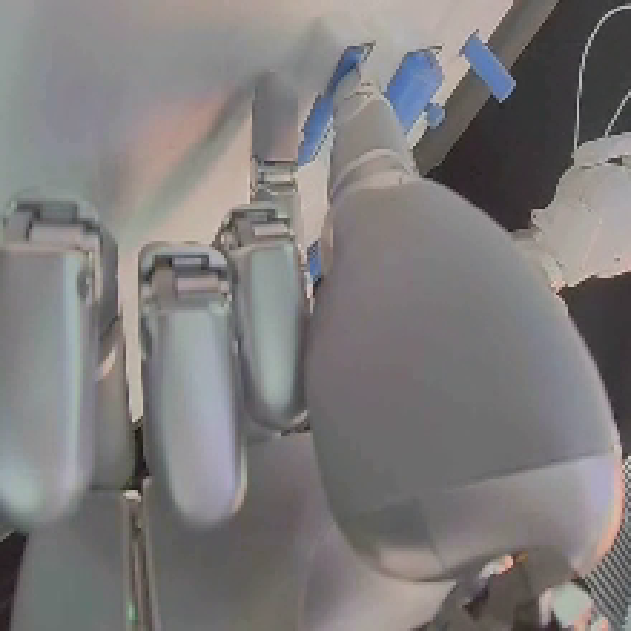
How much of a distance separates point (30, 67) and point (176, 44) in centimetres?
3.5

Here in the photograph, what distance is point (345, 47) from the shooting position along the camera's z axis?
12.3cm

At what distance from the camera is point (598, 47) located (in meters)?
0.503

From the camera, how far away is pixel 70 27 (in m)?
0.056

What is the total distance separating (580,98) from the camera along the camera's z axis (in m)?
0.567

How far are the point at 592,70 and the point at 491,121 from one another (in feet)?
0.723

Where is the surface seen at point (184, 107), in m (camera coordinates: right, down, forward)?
(-0.037, -0.045, 0.098)

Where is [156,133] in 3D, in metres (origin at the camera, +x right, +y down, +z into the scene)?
(-0.045, -0.038, 0.098)

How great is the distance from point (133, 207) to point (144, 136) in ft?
0.084

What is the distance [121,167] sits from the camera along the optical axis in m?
0.098

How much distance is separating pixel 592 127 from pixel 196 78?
772mm

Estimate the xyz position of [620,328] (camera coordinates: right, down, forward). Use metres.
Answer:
(0.771, 0.069, 0.813)

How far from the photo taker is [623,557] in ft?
4.426

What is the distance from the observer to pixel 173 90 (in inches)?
3.53

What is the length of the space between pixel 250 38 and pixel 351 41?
53 millimetres

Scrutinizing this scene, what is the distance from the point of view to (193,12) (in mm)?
75

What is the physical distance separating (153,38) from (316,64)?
6.7 centimetres

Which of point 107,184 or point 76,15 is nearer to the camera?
point 76,15

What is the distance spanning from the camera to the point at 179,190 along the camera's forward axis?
0.418 feet

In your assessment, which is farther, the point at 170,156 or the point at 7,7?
the point at 170,156
